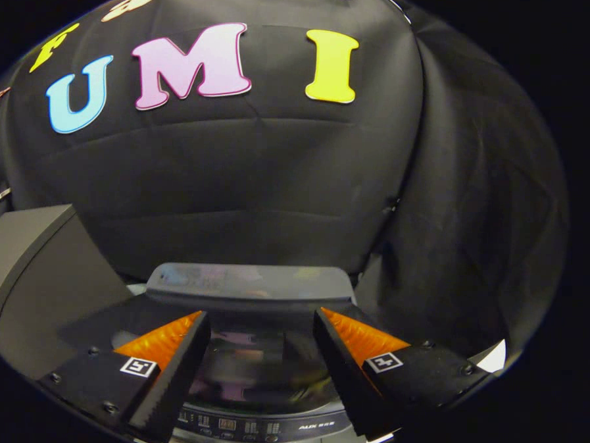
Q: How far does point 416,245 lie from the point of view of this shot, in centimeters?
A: Close to 73.9 cm.
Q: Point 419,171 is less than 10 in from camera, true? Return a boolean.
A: false
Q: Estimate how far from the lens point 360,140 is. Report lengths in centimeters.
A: Around 67.1 cm.
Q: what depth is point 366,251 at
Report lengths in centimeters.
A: Around 103.0 cm.
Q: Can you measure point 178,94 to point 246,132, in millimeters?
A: Around 273 mm, point to point.
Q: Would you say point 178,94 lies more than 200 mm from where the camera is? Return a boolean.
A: true
